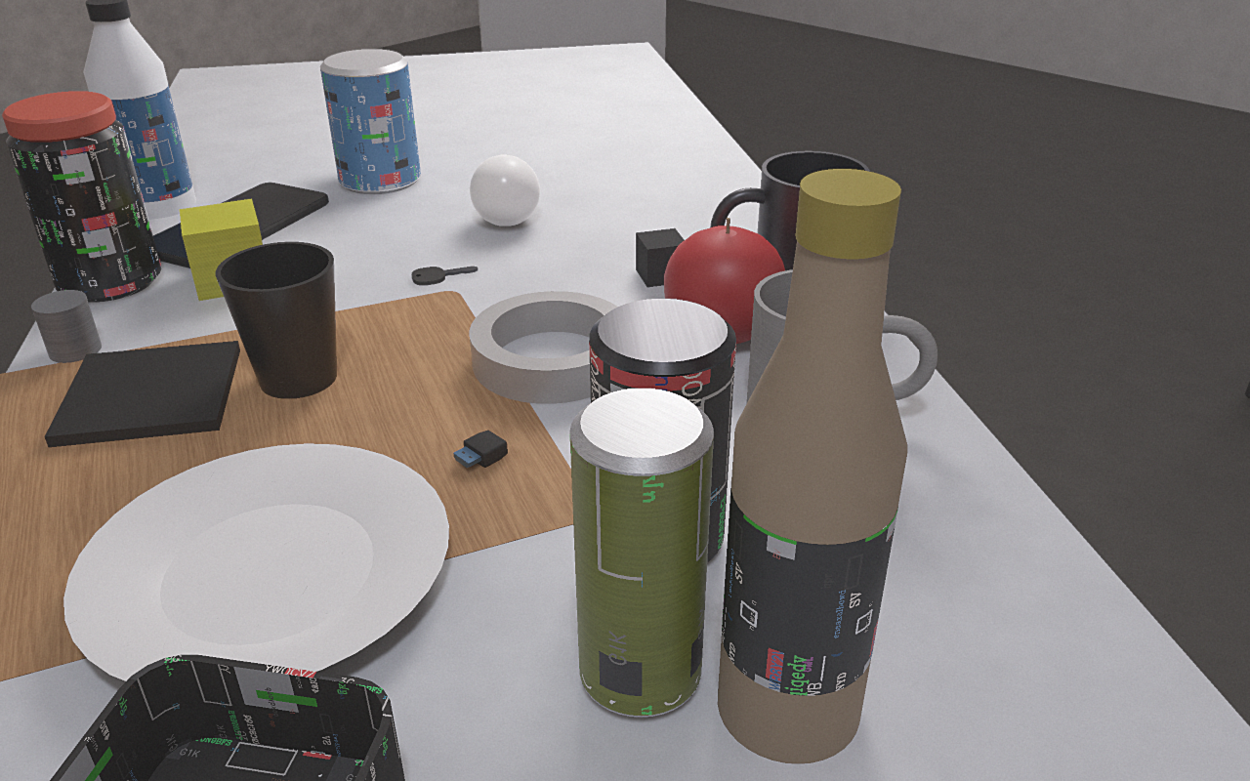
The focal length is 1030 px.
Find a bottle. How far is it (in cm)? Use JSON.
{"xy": [815, 487], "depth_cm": 33.7}
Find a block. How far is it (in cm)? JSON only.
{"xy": [217, 239], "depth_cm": 73.1}
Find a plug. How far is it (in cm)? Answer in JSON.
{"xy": [481, 450], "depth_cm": 57.3}
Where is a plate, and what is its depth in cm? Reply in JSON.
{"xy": [259, 561], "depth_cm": 50.6}
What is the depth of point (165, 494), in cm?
53.5
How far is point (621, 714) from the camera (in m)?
0.427
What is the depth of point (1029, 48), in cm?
359.2
